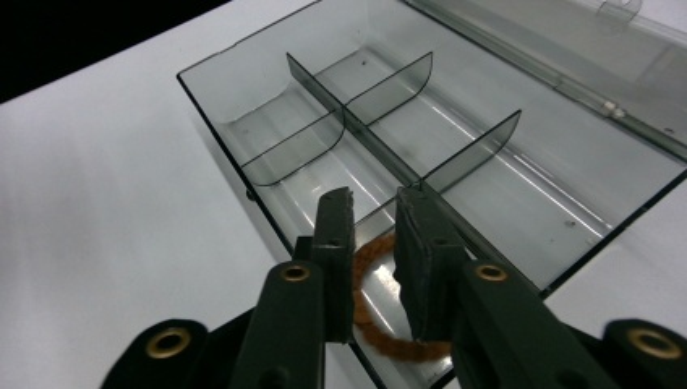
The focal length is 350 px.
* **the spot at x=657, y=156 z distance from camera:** 16.2 cm.
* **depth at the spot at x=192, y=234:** 18.0 cm.
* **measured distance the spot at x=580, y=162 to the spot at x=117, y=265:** 23.1 cm.
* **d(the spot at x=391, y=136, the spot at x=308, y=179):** 5.0 cm.
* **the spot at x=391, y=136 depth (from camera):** 19.1 cm.
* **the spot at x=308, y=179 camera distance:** 18.5 cm.
